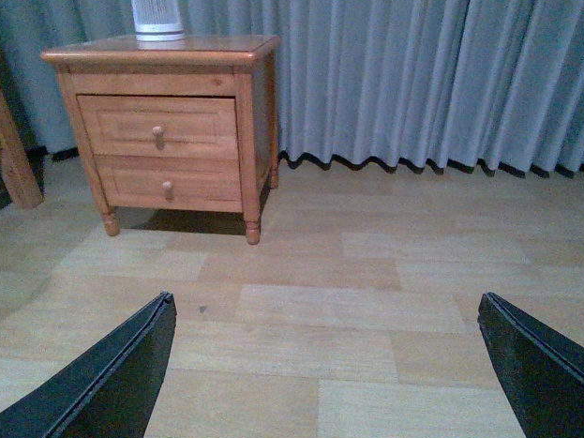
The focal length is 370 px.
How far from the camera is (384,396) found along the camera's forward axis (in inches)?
25.49

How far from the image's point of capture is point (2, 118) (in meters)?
1.03

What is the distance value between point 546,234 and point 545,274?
0.21 m

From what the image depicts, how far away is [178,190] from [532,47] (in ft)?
3.21

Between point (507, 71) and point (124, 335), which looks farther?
point (507, 71)

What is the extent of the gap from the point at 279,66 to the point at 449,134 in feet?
1.75

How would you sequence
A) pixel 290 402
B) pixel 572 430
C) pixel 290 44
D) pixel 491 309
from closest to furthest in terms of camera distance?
pixel 572 430
pixel 491 309
pixel 290 402
pixel 290 44

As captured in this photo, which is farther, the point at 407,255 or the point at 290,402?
the point at 407,255

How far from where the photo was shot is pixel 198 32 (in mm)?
1017

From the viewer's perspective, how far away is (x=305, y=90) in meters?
1.11

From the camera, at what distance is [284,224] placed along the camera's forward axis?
114.0 centimetres

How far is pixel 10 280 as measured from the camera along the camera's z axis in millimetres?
901

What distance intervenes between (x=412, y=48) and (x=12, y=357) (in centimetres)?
116.3

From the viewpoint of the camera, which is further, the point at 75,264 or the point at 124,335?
the point at 75,264

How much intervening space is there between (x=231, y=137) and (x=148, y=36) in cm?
34.8

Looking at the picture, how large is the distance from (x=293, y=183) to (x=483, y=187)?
680 millimetres

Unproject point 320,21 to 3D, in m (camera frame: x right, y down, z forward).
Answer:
(0.076, -0.535, 1.009)

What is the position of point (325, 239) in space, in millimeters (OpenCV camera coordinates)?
(97, 59, 1072)

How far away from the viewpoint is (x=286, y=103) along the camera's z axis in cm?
113.7

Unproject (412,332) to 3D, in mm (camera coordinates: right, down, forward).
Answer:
(254, 239, 778)

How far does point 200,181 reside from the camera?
0.89 metres

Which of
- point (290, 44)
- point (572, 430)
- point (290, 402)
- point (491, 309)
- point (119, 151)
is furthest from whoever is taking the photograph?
point (290, 44)

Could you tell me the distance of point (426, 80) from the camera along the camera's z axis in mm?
1043
